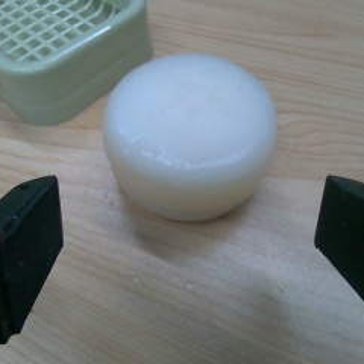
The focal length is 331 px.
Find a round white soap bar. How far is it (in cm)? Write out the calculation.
Location: (190, 135)
Opposite edges: (103, 137), (275, 137)
Size in the image = 275 - 103 = 172 px
Real size ~ 6.1 cm
Distance from the camera = focal length * real size / size in the image = 331 * 6.1 / 172 = 11.7 cm
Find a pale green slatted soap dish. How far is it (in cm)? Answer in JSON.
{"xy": [43, 46], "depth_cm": 17.3}
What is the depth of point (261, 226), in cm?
13.4
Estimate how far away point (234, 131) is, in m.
0.112
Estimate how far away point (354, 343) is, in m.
0.111
